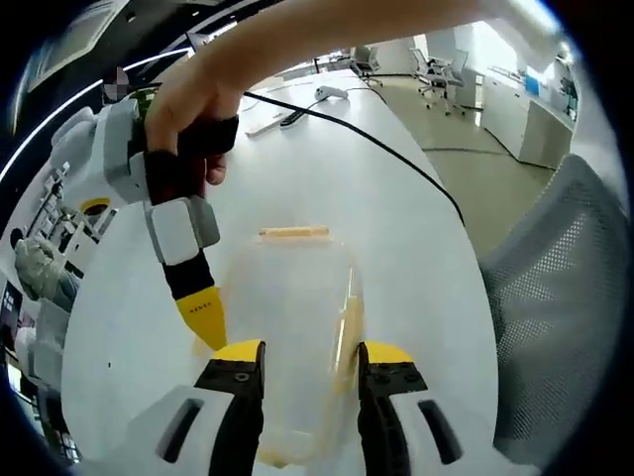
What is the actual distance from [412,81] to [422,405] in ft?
16.962

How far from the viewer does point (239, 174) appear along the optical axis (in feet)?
1.422

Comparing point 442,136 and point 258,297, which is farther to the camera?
point 442,136

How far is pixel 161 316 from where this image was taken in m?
0.253

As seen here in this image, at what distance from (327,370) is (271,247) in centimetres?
17.1

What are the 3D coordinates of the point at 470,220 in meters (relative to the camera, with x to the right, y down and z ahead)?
(1.037, -0.164, 1.110)

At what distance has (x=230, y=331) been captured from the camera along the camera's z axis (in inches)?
8.56

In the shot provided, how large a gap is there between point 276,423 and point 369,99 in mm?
823

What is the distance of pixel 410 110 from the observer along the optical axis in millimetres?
2212

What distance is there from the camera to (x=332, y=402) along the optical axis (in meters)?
0.153

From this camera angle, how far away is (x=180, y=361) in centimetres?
20.4

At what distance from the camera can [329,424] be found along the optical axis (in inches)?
5.46

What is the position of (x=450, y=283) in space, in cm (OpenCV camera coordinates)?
(14.7, 4.1, 19.0)

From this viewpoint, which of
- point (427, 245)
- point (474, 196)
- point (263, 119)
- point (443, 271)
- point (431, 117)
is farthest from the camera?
point (431, 117)

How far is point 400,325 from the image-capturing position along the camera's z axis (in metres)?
0.181

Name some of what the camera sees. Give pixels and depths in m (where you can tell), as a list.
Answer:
- food container (292, 326): 0.207 m
- bench (396, 218): 0.257 m
- cable (386, 149)
- office chair (555, 326)

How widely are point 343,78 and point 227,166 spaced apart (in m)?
0.936
